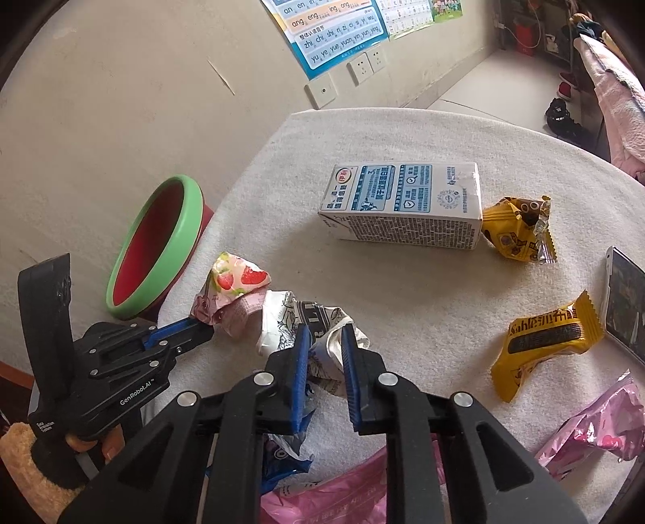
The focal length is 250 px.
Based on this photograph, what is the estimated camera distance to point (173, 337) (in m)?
0.16

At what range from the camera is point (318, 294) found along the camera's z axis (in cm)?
18.8

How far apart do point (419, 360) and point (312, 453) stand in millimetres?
98

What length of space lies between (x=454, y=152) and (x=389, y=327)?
0.18 m

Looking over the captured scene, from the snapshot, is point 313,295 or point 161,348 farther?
point 313,295

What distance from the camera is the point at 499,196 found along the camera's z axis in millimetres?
159

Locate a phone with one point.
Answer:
(624, 298)

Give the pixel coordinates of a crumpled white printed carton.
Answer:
(298,327)

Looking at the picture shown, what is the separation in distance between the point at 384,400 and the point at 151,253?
1.664ft

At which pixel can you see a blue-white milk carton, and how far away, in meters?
(403, 205), 0.145 meters

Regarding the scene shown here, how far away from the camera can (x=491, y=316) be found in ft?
0.43

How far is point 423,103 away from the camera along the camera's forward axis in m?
0.83

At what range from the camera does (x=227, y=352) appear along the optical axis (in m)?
0.20

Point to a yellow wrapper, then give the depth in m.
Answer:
[520,233], 0.119 m

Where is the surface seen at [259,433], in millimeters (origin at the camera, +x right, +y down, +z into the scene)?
(-18, 47, 60)

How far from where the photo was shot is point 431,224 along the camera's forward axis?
14.2 centimetres

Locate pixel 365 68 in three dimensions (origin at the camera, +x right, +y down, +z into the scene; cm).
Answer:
(13.5, -64.6, 58.2)

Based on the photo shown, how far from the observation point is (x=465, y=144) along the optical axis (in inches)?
7.54

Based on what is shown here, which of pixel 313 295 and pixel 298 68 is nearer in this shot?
pixel 313 295

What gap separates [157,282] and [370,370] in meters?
0.27
